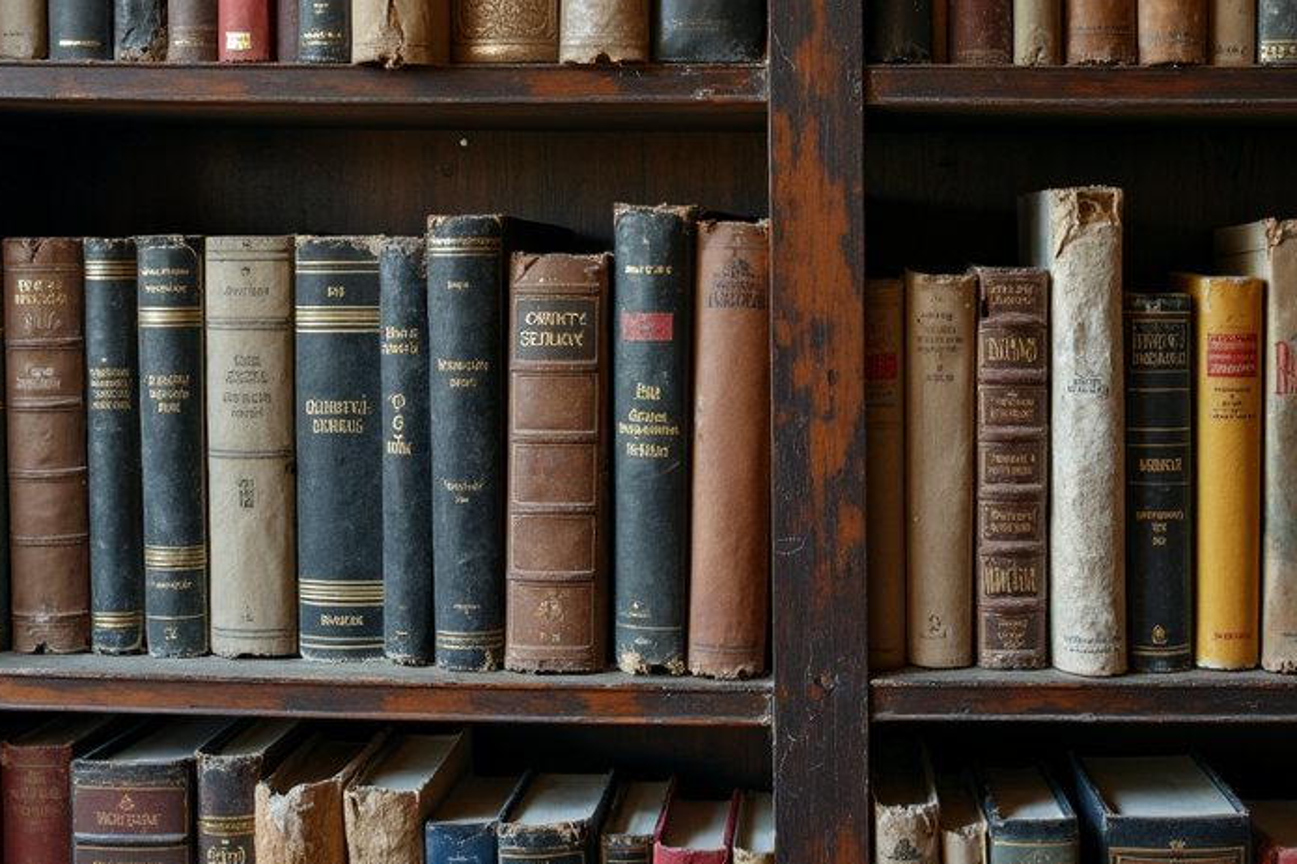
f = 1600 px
From the camera, how far is the wooden shelf board at x=316, y=693? Answer in a sentence.
The wooden shelf board at x=316, y=693 sits about 790 millimetres away.
How far is it from the brown leather book at x=732, y=450 over to the wooden shelf board at x=316, y=693? Answer in a sentence.
I get 238 millimetres.
What's the camera depth reading for the thick book at x=1081, y=422? Tell me briefly.
787 millimetres or so.
If you stretched a string from the thick book at x=1081, y=422 straight to the spot at x=1223, y=56, how long would it be? Tell me briefly.
Somewhere around 194 millimetres.
